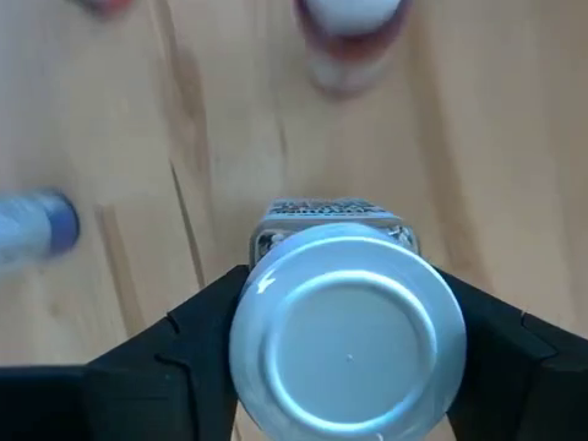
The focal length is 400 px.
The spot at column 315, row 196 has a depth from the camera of 18.9 cm.
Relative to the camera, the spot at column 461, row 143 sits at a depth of 18.1 cm.
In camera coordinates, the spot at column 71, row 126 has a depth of 19.7 cm.
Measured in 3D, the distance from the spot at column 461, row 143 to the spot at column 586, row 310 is 10.0 cm.
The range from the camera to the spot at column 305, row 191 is 19.0 cm.
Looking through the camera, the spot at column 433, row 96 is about 18.0 cm away.
